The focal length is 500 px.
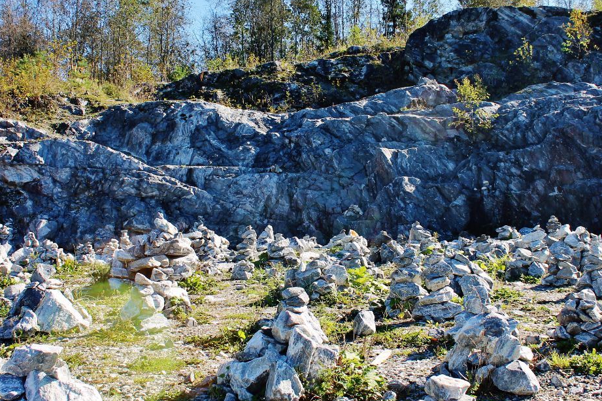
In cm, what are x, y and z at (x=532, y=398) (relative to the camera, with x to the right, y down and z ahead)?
(169, 144, 365)

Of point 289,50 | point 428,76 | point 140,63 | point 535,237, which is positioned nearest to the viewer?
point 535,237

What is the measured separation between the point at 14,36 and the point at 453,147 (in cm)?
2592

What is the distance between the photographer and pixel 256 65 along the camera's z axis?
22634 mm

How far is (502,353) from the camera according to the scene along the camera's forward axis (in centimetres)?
387

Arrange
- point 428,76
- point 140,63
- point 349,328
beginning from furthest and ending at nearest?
point 140,63
point 428,76
point 349,328

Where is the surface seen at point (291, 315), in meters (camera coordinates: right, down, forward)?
(-0.07, 0.98, 4.30)

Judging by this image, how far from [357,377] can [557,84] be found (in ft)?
58.8

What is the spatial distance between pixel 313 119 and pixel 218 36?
22941 millimetres

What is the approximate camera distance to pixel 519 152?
15439 mm

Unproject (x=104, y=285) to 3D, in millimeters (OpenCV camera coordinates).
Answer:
(-3042, 1321, 8004)

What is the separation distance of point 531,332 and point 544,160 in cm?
1156

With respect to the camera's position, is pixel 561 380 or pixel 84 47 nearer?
pixel 561 380

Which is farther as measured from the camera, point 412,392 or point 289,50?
point 289,50

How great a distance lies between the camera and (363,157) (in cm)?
1635

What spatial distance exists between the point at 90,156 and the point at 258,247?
24.0 ft

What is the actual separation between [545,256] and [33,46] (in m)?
29.9

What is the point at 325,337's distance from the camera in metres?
4.58

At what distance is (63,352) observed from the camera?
5060 millimetres

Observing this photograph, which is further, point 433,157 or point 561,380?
point 433,157

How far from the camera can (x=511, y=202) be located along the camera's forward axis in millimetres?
14962

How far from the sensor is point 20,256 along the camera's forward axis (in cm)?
1125

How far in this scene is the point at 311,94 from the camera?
69.7 ft
